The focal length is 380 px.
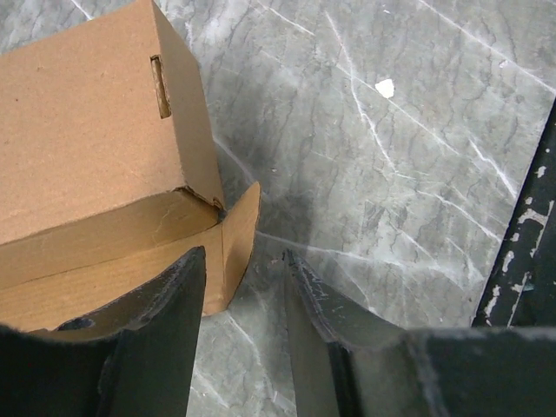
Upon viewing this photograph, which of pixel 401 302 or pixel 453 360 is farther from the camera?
pixel 401 302

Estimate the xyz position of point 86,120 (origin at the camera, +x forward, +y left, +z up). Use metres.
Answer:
(0.152, 0.080, 0.037)

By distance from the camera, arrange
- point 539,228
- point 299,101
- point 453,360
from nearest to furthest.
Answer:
point 453,360
point 539,228
point 299,101

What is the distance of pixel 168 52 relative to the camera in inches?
6.39

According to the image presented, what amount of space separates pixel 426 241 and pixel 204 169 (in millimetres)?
105

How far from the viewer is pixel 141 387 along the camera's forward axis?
0.220ft

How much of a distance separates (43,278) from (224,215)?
10.4 centimetres

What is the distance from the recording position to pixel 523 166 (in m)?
0.172

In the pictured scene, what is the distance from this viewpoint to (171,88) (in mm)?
153

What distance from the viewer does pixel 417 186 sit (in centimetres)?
17.7

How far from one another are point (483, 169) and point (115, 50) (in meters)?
0.171

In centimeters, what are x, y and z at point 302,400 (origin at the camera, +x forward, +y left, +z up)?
(8.7, -0.6, -4.5)

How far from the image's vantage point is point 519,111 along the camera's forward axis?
0.177 m

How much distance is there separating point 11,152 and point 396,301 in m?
0.180

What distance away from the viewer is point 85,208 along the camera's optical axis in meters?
0.142

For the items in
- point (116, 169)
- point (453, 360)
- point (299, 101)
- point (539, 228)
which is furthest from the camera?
point (299, 101)

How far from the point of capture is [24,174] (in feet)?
0.496

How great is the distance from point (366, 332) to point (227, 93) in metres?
0.163

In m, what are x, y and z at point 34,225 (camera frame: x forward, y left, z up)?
(0.145, 0.098, -0.007)

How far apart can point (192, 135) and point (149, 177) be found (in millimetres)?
33

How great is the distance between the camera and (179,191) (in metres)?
0.140

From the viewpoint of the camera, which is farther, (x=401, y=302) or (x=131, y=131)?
(x=401, y=302)

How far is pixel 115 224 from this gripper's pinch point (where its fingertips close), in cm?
5.6

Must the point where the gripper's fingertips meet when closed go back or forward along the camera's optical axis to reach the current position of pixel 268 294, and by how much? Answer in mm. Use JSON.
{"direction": "forward", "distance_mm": 28}

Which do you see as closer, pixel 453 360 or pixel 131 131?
pixel 453 360

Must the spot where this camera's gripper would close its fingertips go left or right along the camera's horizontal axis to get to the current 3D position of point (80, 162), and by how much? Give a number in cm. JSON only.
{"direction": "left", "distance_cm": 6.7}

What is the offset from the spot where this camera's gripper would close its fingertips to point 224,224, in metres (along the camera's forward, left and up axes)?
(0.031, 0.012, 0.011)
